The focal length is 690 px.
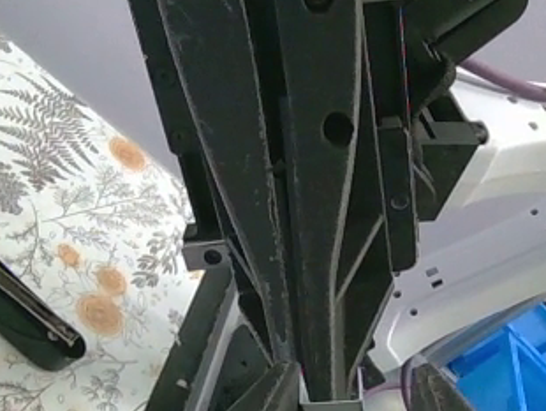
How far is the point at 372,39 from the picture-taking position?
211 mm

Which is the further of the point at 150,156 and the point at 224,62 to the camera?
the point at 150,156

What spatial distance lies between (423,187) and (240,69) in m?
0.150

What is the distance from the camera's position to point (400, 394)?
2.574ft

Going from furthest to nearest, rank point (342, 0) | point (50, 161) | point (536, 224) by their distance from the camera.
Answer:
point (50, 161) → point (536, 224) → point (342, 0)

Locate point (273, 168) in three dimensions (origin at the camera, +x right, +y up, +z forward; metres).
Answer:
(0.001, 0.009, 0.180)

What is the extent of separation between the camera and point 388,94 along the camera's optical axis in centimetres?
21.6

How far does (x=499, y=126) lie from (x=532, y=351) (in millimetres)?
599

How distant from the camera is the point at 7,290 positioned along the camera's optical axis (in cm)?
47.2

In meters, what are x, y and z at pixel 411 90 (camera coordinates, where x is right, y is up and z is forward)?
(0.059, 0.048, 0.291)

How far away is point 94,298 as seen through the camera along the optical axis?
55.8 cm

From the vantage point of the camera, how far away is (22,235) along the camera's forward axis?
21.72 inches

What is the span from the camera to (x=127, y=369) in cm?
53.2

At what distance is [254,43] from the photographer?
183 millimetres

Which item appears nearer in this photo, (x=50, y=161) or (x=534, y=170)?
(x=534, y=170)

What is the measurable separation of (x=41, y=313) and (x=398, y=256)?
1.061 feet

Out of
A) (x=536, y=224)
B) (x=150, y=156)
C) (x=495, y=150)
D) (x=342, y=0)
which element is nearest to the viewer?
(x=342, y=0)

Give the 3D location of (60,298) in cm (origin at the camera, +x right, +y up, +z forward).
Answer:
(-15.8, -7.1, 53.6)

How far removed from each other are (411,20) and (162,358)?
38.7 cm

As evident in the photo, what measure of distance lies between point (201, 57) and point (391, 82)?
0.065 metres

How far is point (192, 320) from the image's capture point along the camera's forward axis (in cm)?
62.2

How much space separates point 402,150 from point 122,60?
61.2 cm
